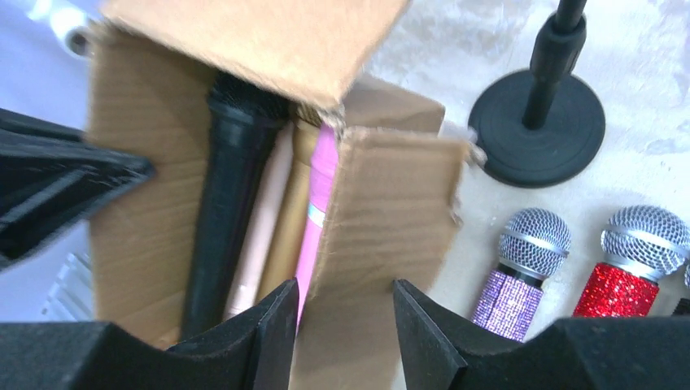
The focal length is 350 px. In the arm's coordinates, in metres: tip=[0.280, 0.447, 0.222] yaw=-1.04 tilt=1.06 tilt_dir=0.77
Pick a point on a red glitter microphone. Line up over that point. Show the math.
Red glitter microphone: at (645, 235)
Going straight down, the gripper lands at: (345, 286)
Offset right in the image ≈ 0.156 m
Offset up in the image ≈ 0.034 m
Image right, in the arm's axes = (cos(yaw), sin(yaw)) = (cos(-1.04), sin(-1.04)) = (0.506, -0.862)
Image up, in the arm's axes = (-sin(yaw), cos(yaw)) = (0.862, 0.506)
Move = offset right × image right + offset up × image up = 0.156 × (0.506, -0.862) + 0.034 × (0.862, 0.506) = (0.108, -0.117) m
Target = tip + move = (0.280, 0.447) + (0.108, -0.117) = (0.388, 0.330) m
Length of the move = √(0.108² + (-0.117)²) = 0.159 m
Lined up before the move (within 0.02 m)? 0.159 ≥ 0.02, so no
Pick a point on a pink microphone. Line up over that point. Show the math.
Pink microphone: at (324, 158)
Going straight down, the gripper lands at: (345, 286)
Offset right in the image ≈ -0.015 m
Offset up in the image ≈ 0.062 m
Image right, in the arm's axes = (cos(yaw), sin(yaw)) = (cos(-1.04), sin(-1.04)) = (0.506, -0.862)
Image up, in the arm's axes = (-sin(yaw), cos(yaw)) = (0.862, 0.506)
Move = offset right × image right + offset up × image up = -0.015 × (0.506, -0.862) + 0.062 × (0.862, 0.506) = (0.046, 0.044) m
Target = tip + move = (0.280, 0.447) + (0.046, 0.044) = (0.326, 0.491) m
Length of the move = √(0.046² + 0.044²) = 0.064 m
Lined up before the move (within 0.02 m)? 0.064 ≥ 0.02, so no
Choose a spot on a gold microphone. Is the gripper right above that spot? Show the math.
Gold microphone: at (286, 244)
Going straight down, the gripper lands at: (345, 286)
Offset right in the image ≈ -0.071 m
Offset up in the image ≈ 0.031 m
Image right, in the arm's axes = (cos(yaw), sin(yaw)) = (cos(-1.04), sin(-1.04)) = (0.506, -0.862)
Image up, in the arm's axes = (-sin(yaw), cos(yaw)) = (0.862, 0.506)
Move = offset right × image right + offset up × image up = -0.071 × (0.506, -0.862) + 0.031 × (0.862, 0.506) = (-0.009, 0.077) m
Target = tip + move = (0.280, 0.447) + (-0.009, 0.077) = (0.271, 0.524) m
Length of the move = √((-0.009)² + 0.077²) = 0.078 m
Lined up (within 0.02 m)? 0.078 ≥ 0.02, so no
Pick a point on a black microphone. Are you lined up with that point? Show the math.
Black microphone: at (250, 111)
Going straight down, the gripper lands at: (345, 286)
Offset right in the image ≈ -0.059 m
Offset up in the image ≈ 0.096 m
Image right, in the arm's axes = (cos(yaw), sin(yaw)) = (cos(-1.04), sin(-1.04)) = (0.506, -0.862)
Image up, in the arm's axes = (-sin(yaw), cos(yaw)) = (0.862, 0.506)
Move = offset right × image right + offset up × image up = -0.059 × (0.506, -0.862) + 0.096 × (0.862, 0.506) = (0.053, 0.099) m
Target = tip + move = (0.280, 0.447) + (0.053, 0.099) = (0.333, 0.546) m
Length of the move = √(0.053² + 0.099²) = 0.112 m
Lined up (within 0.02 m)? 0.112 ≥ 0.02, so no
